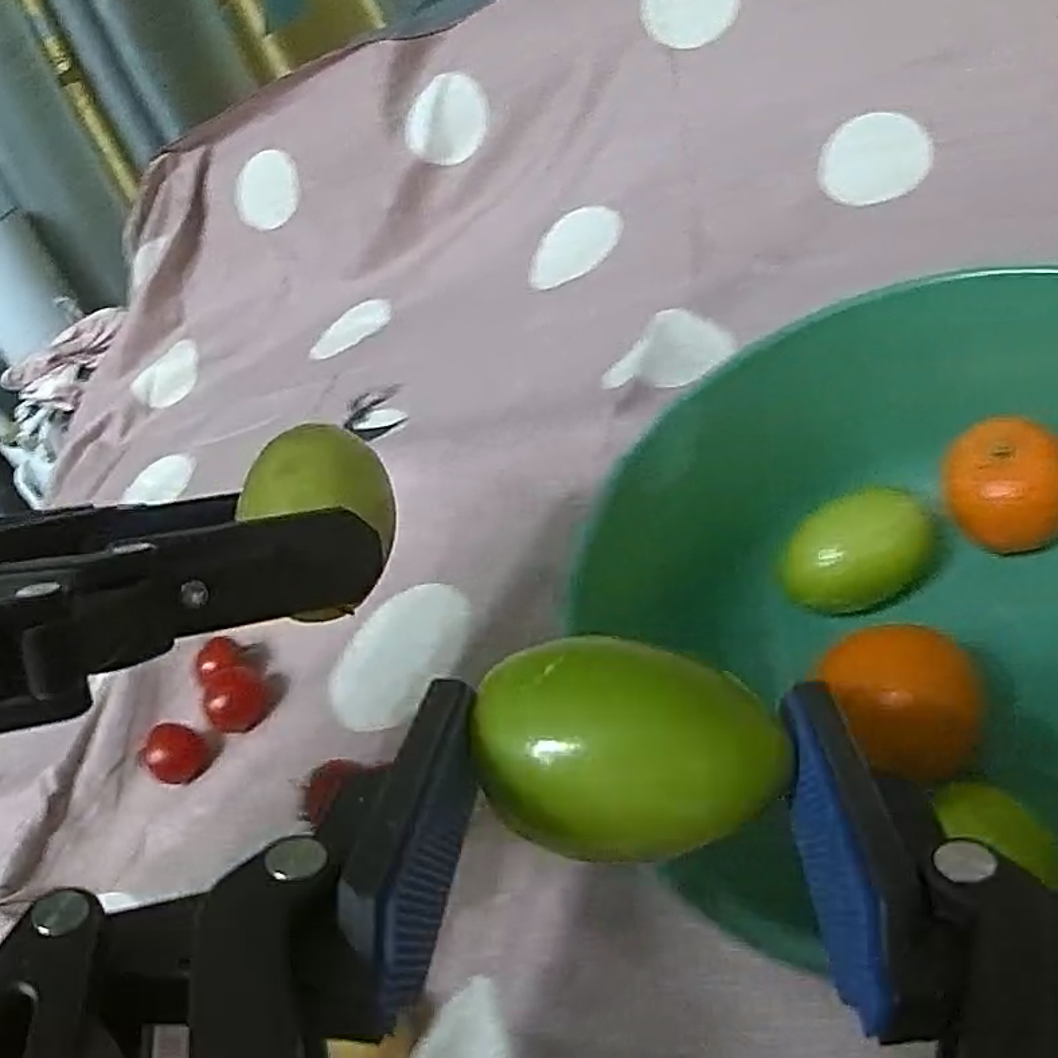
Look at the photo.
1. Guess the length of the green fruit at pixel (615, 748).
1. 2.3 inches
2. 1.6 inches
2.
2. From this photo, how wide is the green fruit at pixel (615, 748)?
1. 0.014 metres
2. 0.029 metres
2.
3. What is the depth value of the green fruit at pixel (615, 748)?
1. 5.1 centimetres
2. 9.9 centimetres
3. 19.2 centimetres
2.
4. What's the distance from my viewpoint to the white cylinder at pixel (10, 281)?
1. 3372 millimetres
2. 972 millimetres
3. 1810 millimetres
2.
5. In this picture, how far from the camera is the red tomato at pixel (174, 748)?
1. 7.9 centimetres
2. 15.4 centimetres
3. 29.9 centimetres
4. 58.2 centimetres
3.
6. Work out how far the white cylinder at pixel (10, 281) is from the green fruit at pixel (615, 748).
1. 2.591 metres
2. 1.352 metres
2.
